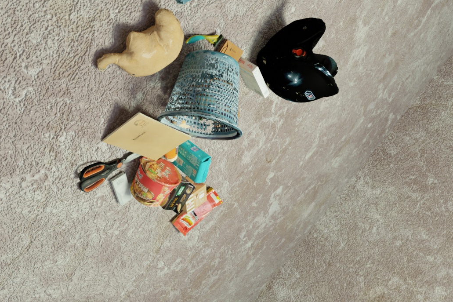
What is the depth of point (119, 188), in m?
1.213
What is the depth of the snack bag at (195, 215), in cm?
156.5
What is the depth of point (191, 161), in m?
1.257
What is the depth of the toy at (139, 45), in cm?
96.0
